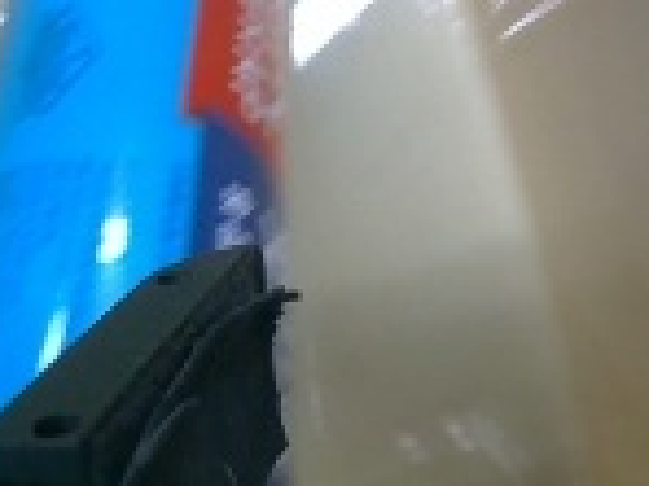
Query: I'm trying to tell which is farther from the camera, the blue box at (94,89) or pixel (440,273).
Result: pixel (440,273)
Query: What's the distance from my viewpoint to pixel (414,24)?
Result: approximately 28.5 centimeters
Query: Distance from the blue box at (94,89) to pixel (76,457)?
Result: approximately 10.9 centimeters
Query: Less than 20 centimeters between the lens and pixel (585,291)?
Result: no
